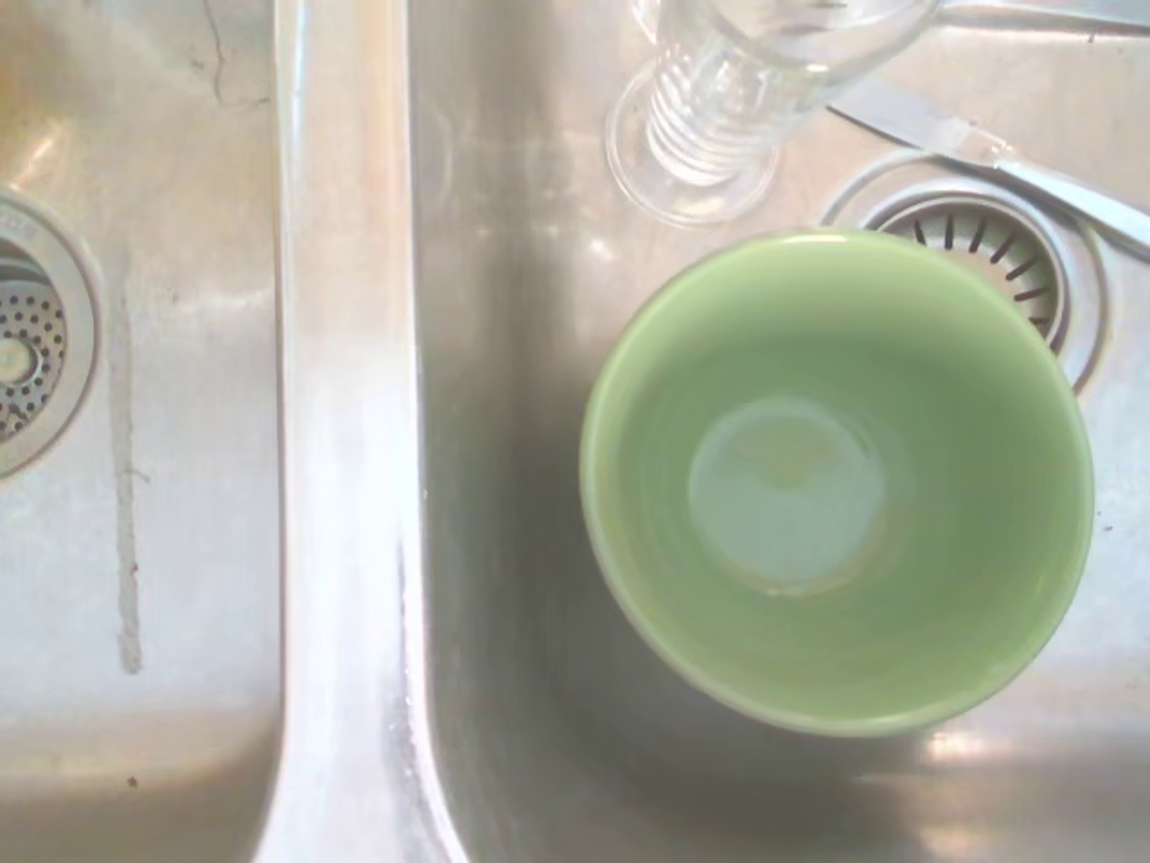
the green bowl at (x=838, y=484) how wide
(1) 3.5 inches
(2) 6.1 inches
(2) 6.1 inches
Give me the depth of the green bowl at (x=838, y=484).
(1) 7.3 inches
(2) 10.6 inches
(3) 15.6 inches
(3) 15.6 inches
